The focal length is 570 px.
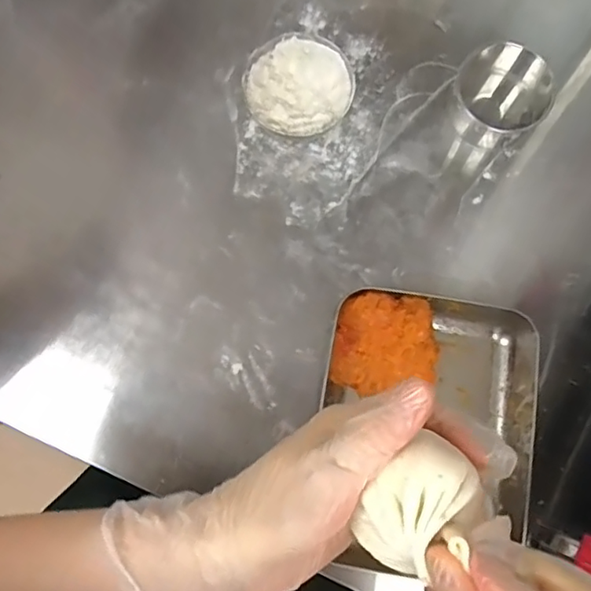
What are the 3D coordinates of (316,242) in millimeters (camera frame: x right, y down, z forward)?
(22, -56, 594)

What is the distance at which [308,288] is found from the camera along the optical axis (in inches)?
23.05

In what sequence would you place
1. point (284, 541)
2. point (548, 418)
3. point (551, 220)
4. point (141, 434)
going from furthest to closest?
1. point (551, 220)
2. point (548, 418)
3. point (141, 434)
4. point (284, 541)

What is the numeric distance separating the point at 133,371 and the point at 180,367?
0.046 m

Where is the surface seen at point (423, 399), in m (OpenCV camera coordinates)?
(0.052, 0.042, 0.229)

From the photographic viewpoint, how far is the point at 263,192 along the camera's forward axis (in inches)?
23.70

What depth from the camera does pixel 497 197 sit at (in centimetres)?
94.3

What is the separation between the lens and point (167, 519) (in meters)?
0.247

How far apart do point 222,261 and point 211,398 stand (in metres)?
0.141

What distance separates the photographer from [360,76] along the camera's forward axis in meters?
0.622

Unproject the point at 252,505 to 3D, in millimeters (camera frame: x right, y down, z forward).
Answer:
(-18, 89, 240)

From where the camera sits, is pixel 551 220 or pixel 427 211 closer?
pixel 427 211

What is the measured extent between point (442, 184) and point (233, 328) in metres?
0.269

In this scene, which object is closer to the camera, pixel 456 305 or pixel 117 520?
pixel 117 520

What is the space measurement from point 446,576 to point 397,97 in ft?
1.704

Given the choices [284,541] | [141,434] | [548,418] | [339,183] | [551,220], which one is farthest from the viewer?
[551,220]

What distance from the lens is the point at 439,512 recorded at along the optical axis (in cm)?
22.7

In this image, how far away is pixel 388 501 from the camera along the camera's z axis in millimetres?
233

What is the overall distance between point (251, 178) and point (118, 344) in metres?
0.221

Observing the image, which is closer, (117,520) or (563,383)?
(117,520)

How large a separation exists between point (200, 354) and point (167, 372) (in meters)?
0.037

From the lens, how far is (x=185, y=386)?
0.567m

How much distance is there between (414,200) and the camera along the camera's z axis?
603mm
